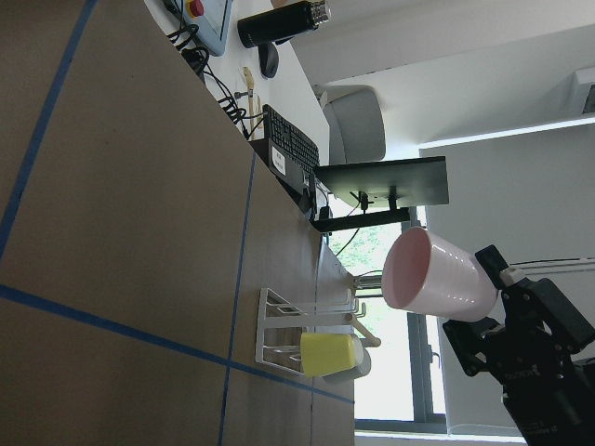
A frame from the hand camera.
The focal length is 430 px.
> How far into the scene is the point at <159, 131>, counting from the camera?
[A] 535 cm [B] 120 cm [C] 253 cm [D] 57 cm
[D] 57 cm
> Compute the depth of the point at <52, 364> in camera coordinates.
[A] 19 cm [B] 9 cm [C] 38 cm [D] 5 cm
[C] 38 cm
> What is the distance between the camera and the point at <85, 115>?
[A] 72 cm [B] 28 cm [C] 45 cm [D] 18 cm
[C] 45 cm
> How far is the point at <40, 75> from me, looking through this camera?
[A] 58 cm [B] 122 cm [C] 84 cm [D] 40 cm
[D] 40 cm
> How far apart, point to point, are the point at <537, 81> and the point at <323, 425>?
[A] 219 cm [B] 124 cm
[A] 219 cm
